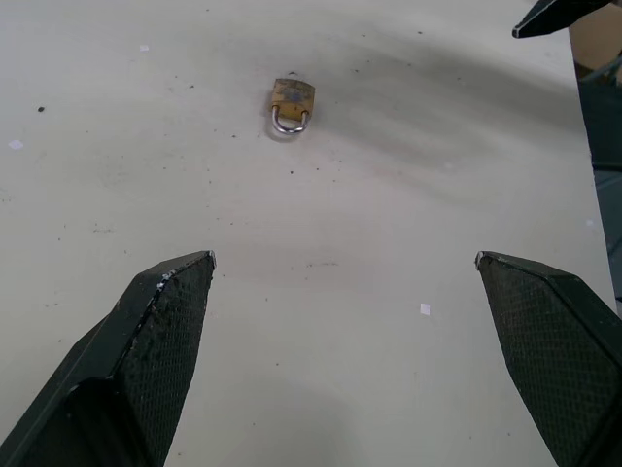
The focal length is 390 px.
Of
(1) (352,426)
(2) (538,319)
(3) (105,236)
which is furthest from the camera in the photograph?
(3) (105,236)

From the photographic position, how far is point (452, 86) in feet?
0.842

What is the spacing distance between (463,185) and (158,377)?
0.614 ft

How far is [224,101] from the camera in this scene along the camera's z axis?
205mm

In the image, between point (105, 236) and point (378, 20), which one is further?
point (378, 20)

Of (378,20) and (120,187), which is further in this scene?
(378,20)

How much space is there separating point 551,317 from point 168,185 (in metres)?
0.152

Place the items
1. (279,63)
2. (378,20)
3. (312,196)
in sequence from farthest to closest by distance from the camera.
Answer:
1. (378,20)
2. (279,63)
3. (312,196)

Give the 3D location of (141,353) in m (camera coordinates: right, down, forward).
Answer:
(-0.028, 0.020, 0.063)

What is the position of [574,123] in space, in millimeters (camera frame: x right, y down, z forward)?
(184, -78, 265)

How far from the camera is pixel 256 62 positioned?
0.226 m

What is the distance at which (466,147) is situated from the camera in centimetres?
22.8

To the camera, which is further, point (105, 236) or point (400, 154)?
point (400, 154)

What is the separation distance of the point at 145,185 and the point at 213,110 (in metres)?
0.058

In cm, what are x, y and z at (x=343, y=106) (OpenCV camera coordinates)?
(1.9, -7.5, 22.3)

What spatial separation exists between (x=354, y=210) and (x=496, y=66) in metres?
0.189

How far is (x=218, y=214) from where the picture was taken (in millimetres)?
167

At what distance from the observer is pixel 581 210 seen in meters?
0.217

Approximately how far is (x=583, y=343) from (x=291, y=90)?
186 millimetres

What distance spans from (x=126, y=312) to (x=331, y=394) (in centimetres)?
7.6

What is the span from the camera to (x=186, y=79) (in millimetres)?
208

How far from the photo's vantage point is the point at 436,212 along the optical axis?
0.195 metres

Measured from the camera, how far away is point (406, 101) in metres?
0.238
